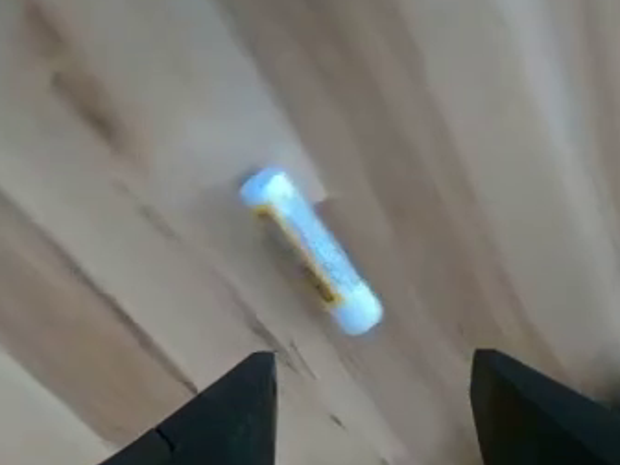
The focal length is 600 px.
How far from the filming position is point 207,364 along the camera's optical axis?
0.796ft

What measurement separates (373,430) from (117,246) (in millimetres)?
149

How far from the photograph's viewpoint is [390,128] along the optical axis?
225 millimetres

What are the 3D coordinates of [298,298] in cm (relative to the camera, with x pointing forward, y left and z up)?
(24.2, 0.5, -2.7)

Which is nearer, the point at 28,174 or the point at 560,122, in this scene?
the point at 28,174

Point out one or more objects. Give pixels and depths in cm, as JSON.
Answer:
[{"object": "slim white tube", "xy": [310, 251], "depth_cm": 22.1}]

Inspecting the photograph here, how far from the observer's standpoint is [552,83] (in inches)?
9.28

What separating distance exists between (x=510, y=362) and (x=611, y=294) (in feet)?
0.723

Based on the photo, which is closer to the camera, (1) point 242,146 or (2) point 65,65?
(2) point 65,65

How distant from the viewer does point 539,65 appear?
231 mm

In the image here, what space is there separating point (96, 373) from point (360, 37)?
160mm

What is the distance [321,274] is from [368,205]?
1.31 inches

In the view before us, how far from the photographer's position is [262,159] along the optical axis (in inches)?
8.56

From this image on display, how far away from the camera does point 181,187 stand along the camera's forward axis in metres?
0.214

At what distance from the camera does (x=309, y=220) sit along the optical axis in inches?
8.64

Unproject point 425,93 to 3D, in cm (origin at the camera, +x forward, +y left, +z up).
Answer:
(22.4, -4.3, 5.1)

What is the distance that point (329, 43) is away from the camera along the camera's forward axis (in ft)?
0.684

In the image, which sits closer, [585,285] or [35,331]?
[35,331]
